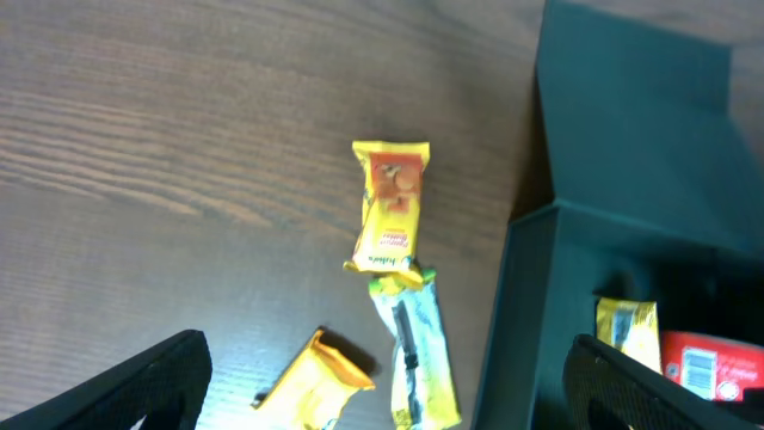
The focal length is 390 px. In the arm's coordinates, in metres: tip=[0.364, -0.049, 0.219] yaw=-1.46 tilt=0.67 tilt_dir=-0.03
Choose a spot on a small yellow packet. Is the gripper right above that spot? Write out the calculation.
Small yellow packet: at (322, 378)
Spot straight below the gripper: (353, 314)
Offset right in the image ≈ -0.022 m
Offset up in the image ≈ -0.045 m
Image right, in the arm's axes = (cos(yaw), sin(yaw)) = (cos(-1.46), sin(-1.46)) = (0.111, -0.994)
Image up, in the arm's axes = (-sin(yaw), cos(yaw)) = (0.994, 0.111)
Move = offset right × image right + offset up × image up = -0.022 × (0.111, -0.994) + (-0.045) × (0.994, 0.111) = (-0.047, 0.017) m
Goal = tip + move = (0.364, -0.049) + (-0.047, 0.017) = (0.317, -0.032) m
Length of the move = √((-0.047)² + 0.017²) = 0.050 m
Lined up (within 0.02 m)? 0.050 ≥ 0.02, so no
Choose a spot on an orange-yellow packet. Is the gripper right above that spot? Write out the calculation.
Orange-yellow packet: at (394, 161)
Spot straight below the gripper: (353, 314)
Offset right in the image ≈ 0.030 m
Offset up in the image ≈ 0.121 m
Image right, in the arm's axes = (cos(yaw), sin(yaw)) = (cos(-1.46), sin(-1.46)) = (0.111, -0.994)
Image up, in the arm's axes = (-sin(yaw), cos(yaw)) = (0.994, 0.111)
Move = offset right × image right + offset up × image up = 0.030 × (0.111, -0.994) + 0.121 × (0.994, 0.111) = (0.124, -0.016) m
Goal = tip + move = (0.364, -0.049) + (0.124, -0.016) = (0.488, -0.065) m
Length of the move = √(0.124² + (-0.016)²) = 0.125 m
Lined up (within 0.02 m)? 0.125 ≥ 0.02, so no
